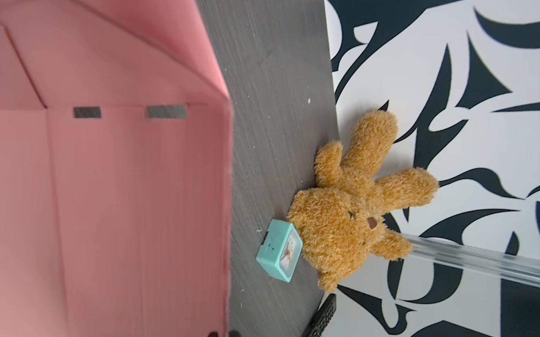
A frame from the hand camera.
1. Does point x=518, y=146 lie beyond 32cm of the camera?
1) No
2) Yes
2
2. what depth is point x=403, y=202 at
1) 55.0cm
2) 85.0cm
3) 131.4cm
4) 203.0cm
1
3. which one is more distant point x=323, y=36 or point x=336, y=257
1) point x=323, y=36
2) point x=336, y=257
1
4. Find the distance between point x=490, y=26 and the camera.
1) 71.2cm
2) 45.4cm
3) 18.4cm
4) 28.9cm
2
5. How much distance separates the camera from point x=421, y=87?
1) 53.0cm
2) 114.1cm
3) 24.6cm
1
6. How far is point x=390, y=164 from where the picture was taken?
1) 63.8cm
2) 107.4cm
1
